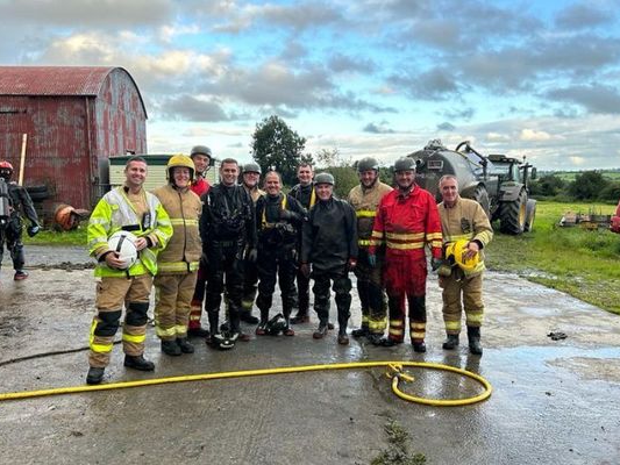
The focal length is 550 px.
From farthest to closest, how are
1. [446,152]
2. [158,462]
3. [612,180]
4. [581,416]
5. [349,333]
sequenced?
[612,180]
[446,152]
[349,333]
[581,416]
[158,462]

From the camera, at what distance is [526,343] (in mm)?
5712

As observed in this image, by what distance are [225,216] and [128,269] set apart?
122 cm

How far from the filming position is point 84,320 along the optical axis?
6251 millimetres

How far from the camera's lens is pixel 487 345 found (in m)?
5.63

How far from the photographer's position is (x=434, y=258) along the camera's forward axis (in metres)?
5.27

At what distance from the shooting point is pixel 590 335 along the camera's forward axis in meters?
6.02

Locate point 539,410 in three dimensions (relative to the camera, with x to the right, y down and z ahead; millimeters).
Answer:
(1677, 1308, 4047)

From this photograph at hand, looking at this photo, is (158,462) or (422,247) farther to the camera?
(422,247)

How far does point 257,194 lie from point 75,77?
13.8m

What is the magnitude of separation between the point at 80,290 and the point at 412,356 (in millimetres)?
5042

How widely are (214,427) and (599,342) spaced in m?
4.24

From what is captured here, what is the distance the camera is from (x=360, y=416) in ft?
12.6

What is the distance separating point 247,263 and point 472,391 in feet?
8.68

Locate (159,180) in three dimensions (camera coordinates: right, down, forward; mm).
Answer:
(-4460, -1538, 16080)

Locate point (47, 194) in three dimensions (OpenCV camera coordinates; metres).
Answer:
(-7.97, -1.15, 16.31)

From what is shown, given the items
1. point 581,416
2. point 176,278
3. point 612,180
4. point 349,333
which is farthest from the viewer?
point 612,180

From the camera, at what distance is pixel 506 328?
20.6 feet

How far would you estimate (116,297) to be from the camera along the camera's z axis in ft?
14.4

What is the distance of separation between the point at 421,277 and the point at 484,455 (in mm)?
2171

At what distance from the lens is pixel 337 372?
15.5 feet

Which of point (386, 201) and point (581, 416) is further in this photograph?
point (386, 201)

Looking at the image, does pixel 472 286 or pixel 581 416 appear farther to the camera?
pixel 472 286
